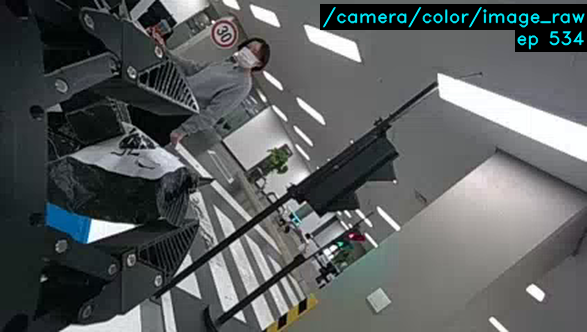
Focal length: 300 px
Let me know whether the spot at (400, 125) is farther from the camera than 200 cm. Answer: Yes.
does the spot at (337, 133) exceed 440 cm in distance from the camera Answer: Yes.
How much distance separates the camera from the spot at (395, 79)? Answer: About 336 cm.
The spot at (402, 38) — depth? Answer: Close to 281 cm.
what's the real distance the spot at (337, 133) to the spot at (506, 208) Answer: It comes to 498 cm.
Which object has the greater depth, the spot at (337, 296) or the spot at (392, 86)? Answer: It would be the spot at (392, 86).
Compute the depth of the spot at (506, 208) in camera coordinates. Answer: Looks like 213 cm.
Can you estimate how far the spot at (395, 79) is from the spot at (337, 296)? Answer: About 238 cm apart.
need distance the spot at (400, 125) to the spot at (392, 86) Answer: 56 cm
